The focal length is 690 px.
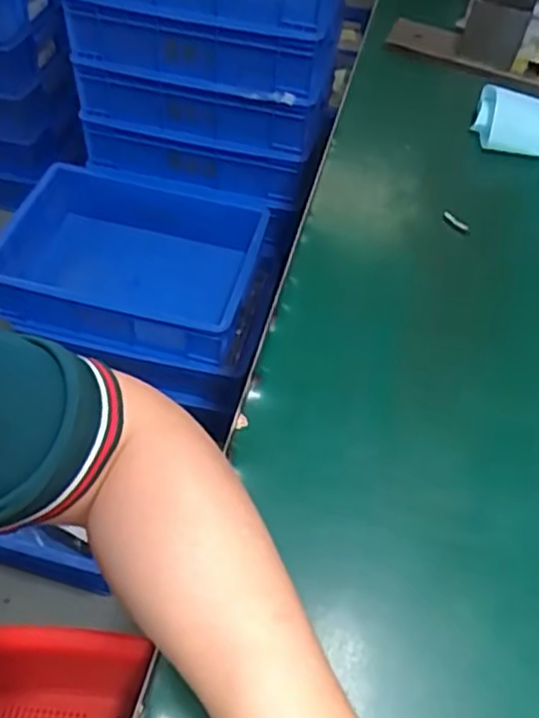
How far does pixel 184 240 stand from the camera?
127.5 centimetres

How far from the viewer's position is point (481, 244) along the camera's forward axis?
0.60 meters

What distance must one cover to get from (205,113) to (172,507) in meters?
0.91

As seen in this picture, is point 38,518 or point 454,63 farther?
point 454,63

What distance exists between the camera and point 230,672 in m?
0.27

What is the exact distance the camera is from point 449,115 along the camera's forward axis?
0.64 m

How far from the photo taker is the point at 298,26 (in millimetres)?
980

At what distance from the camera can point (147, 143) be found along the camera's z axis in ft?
3.85

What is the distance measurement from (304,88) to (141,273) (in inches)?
18.74

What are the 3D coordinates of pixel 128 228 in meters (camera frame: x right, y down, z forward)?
(-0.264, -0.245, 1.282)

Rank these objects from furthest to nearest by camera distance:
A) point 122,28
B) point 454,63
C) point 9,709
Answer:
point 122,28 → point 454,63 → point 9,709

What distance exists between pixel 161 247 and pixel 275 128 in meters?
0.33

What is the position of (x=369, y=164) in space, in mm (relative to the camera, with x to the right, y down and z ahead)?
(93, -183, 639)

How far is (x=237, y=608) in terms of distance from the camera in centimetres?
28.7

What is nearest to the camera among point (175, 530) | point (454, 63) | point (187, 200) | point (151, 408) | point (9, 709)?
point (175, 530)

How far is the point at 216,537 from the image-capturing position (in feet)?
1.02

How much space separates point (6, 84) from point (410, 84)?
1.02 metres

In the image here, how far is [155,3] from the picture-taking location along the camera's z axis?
990mm

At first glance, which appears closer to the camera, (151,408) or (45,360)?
(45,360)

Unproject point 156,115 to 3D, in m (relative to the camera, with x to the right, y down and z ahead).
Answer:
(-0.186, -0.401, 1.123)

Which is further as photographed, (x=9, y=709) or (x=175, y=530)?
(x=9, y=709)

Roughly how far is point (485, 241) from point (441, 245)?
38mm

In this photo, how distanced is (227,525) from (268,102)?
2.910 ft
